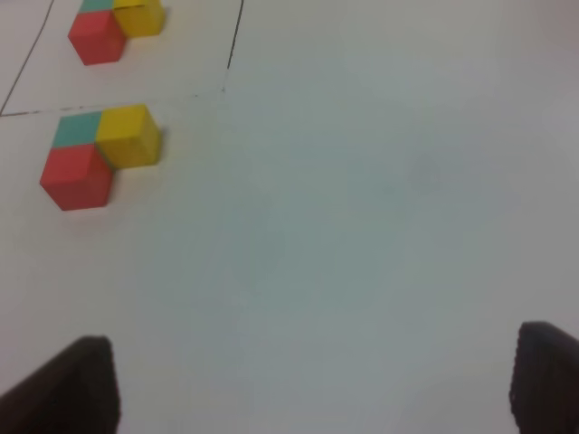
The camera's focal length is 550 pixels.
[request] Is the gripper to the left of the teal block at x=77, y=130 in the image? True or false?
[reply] false
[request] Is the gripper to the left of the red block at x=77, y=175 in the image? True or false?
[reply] false
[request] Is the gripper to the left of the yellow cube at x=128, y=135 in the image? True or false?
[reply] false
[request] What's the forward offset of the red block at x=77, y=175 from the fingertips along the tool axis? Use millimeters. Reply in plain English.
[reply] Ignoring sideways offset, the red block at x=77, y=175 is ahead of the fingertips along the gripper's pointing direction by 347 millimeters.
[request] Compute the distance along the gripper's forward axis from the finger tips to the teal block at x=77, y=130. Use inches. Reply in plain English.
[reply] The remaining forward travel before the fingers are even with the teal block at x=77, y=130 is 15.5 inches.
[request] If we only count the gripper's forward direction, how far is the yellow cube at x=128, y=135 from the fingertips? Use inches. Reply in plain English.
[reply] Ignoring sideways offset, the yellow cube at x=128, y=135 is ahead of the fingertips along the gripper's pointing direction by 14.9 inches.
